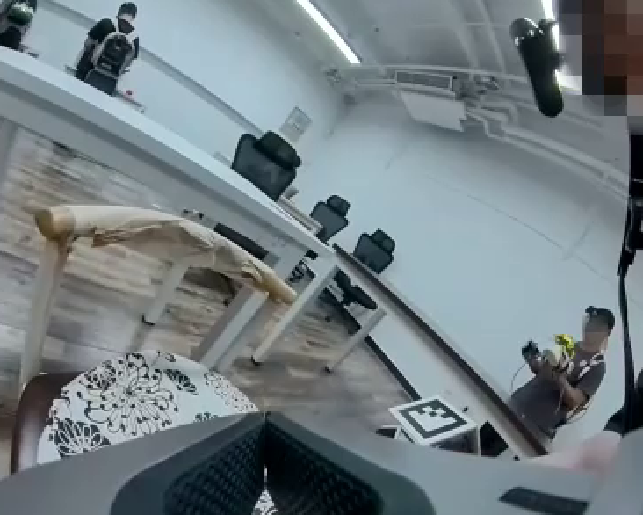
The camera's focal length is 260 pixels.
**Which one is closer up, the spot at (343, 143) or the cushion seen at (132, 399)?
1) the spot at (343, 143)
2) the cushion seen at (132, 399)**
2

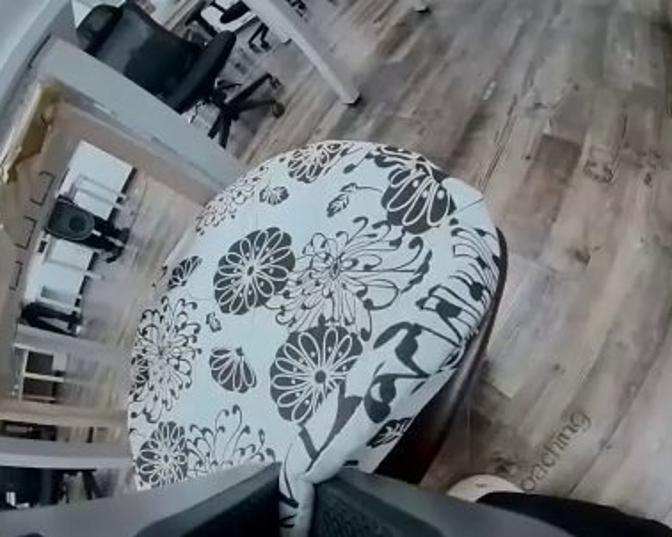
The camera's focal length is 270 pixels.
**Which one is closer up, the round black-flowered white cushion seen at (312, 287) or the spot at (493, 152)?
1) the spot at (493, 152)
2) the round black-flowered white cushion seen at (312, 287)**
2

